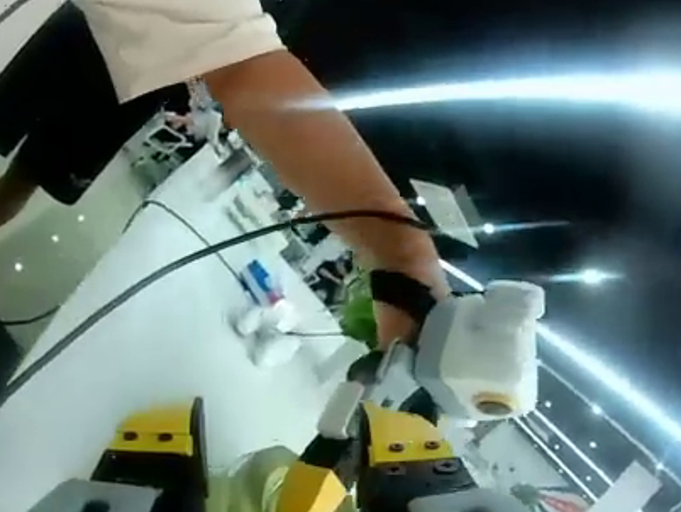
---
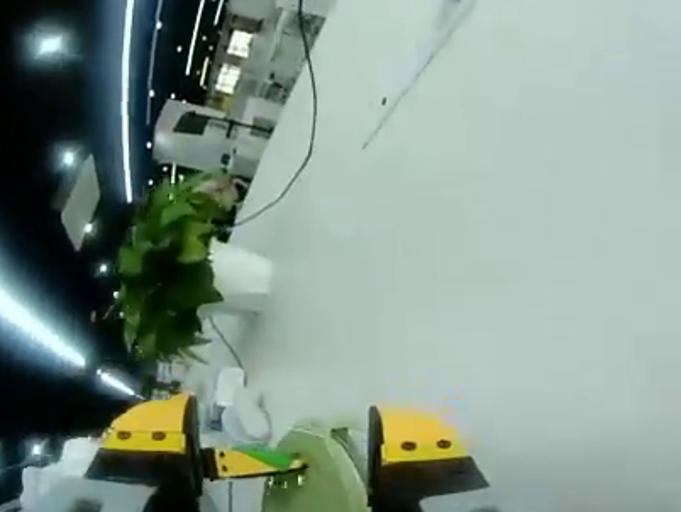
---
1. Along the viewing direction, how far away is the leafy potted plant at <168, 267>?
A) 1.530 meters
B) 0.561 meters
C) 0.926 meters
B)
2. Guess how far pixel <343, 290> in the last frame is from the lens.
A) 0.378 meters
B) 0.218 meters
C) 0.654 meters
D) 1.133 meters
A)
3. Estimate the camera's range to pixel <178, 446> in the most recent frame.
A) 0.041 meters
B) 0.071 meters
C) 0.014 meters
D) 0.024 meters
B)
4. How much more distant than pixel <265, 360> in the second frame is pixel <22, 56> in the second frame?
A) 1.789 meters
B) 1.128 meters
B)
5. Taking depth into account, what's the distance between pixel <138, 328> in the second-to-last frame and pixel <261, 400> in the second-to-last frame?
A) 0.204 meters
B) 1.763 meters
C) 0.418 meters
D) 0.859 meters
A)
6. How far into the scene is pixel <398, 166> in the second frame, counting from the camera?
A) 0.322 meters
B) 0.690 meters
A)
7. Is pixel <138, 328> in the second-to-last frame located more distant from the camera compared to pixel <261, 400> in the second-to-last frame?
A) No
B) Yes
A)
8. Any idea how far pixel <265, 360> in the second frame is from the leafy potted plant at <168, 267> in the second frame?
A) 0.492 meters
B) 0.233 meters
B)
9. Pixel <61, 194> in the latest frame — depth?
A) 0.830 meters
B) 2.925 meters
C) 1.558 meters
B)
